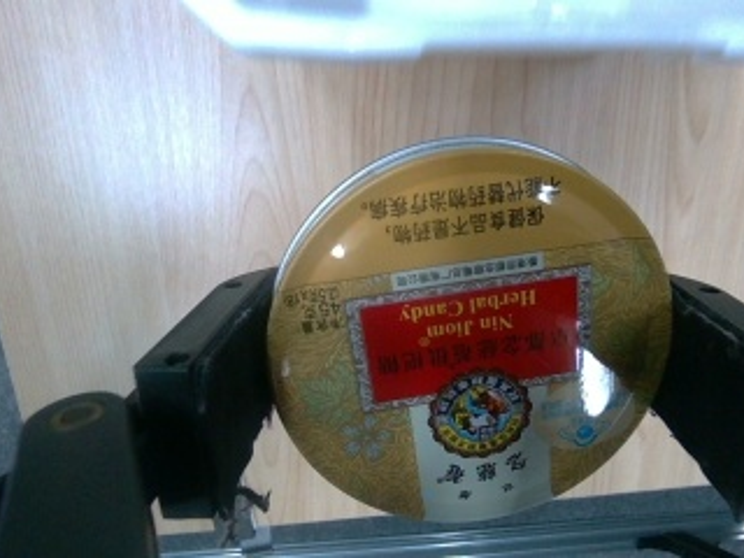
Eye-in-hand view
Input: Can I get the width of the round gold candy tin? No need to be exact.
Output: Somewhere near 7 centimeters.
Input: How far does the round gold candy tin lie from the point of view of this shot? No need to be exact.
Output: Around 8 centimeters.
